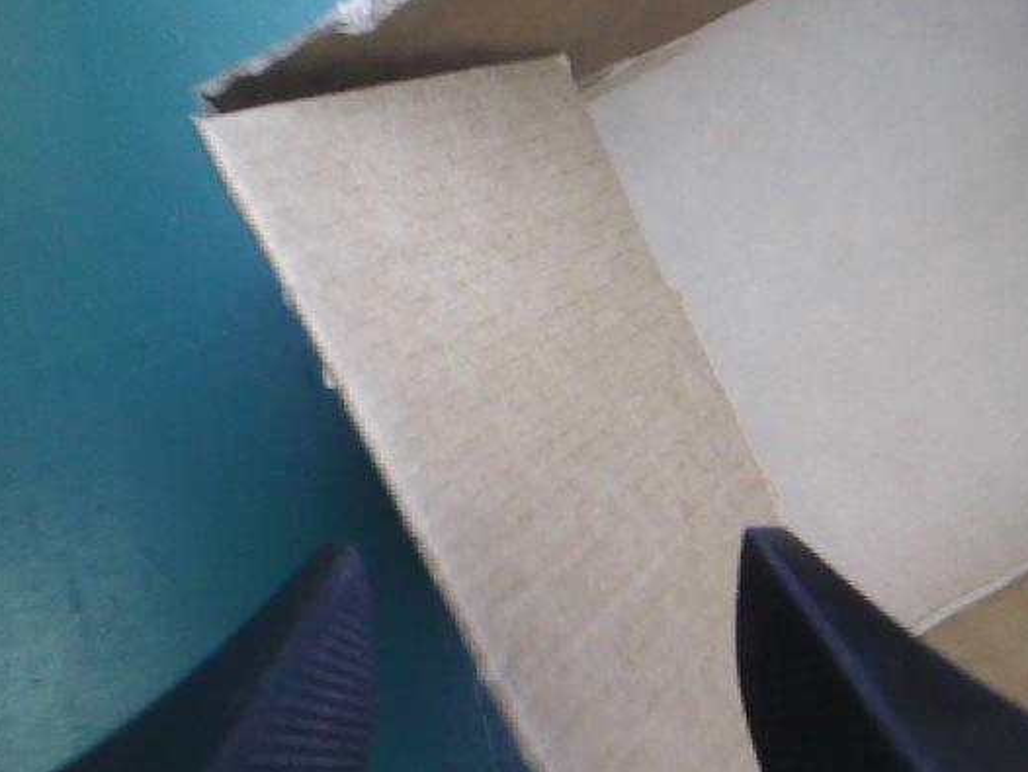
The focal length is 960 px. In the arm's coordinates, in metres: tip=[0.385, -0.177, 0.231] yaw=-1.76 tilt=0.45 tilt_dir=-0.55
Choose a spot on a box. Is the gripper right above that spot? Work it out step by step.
Box: at (675, 241)
Where the gripper would land: (456, 499)
Error right in the image ≈ 0.065 m
Error up in the image ≈ 0.072 m
Image right, in the arm's axes = (cos(yaw), sin(yaw)) = (cos(-1.76), sin(-1.76)) = (-0.188, -0.982)
Image up, in the arm's axes = (-sin(yaw), cos(yaw)) = (0.982, -0.188)
Move = error right · image right + error up · image up = 0.065 · (-0.188, -0.982) + 0.072 · (0.982, -0.188) = (0.058, -0.077) m
Target = tip + move = (0.385, -0.177) + (0.058, -0.077) = (0.443, -0.254) m
Distance to move = √(0.058² + (-0.077)²) = 0.096 m
Lined up (within 0.02 m)? 0.096 ≥ 0.02, so no
